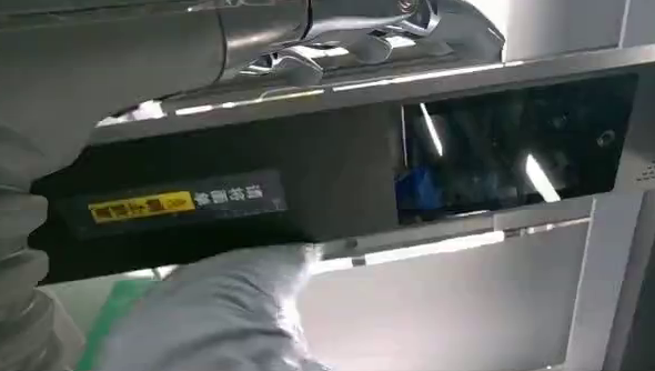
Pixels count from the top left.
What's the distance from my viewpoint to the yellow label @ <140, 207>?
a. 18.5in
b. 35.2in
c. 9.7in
a
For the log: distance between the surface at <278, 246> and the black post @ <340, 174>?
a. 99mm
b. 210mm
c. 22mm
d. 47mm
a
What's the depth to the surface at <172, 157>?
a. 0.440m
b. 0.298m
a
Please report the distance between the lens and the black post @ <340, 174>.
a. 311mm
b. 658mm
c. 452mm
c
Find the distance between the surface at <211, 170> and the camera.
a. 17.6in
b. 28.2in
a
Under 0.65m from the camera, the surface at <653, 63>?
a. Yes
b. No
a
